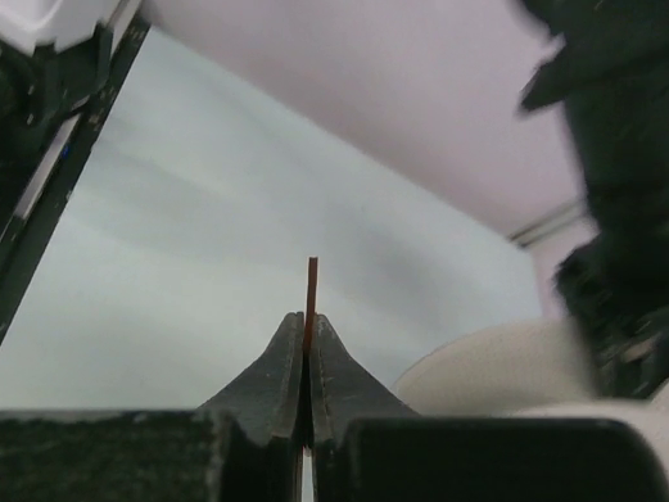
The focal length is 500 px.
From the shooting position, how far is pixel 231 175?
559 millimetres

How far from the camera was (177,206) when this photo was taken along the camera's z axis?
19.56 inches

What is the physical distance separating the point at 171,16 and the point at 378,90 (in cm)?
28.5

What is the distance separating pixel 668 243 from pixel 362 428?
0.25 m

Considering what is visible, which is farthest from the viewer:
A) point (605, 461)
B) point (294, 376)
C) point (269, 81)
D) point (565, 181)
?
point (565, 181)

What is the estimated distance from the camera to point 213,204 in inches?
20.68

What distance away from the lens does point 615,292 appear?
253mm

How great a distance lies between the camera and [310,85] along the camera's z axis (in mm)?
699

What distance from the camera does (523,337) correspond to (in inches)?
11.02

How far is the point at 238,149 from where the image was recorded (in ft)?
1.92

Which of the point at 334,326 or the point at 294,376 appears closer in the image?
the point at 294,376

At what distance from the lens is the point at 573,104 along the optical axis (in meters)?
0.22

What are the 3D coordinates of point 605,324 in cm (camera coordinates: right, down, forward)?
(13.1, 3.6, 24.8)

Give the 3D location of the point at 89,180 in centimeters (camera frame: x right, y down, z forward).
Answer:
(-22.5, -6.5, 45.1)

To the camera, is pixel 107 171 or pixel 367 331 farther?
pixel 367 331

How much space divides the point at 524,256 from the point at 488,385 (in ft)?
2.11

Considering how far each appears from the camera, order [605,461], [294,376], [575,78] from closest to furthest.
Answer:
[605,461] → [294,376] → [575,78]

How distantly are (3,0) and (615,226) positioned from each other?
0.35 m

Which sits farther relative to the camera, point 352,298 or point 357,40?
point 357,40

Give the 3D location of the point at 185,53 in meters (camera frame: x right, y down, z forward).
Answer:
(-0.182, -0.241, 0.610)

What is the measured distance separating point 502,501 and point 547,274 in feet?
2.96

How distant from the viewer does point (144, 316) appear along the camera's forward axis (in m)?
0.42

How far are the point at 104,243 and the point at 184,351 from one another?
0.386 ft
